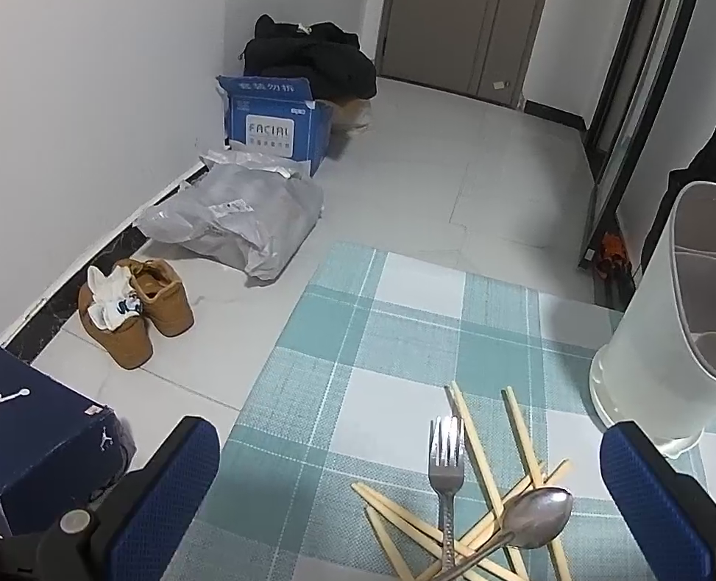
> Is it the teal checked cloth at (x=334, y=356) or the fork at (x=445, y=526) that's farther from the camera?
The teal checked cloth
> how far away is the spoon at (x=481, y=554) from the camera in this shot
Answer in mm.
221 mm
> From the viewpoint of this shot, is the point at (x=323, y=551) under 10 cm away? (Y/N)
N
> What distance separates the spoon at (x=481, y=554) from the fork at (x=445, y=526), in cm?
2.7 cm
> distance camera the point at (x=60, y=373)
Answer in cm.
76.2 cm
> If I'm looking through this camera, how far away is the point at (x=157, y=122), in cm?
100.0 cm
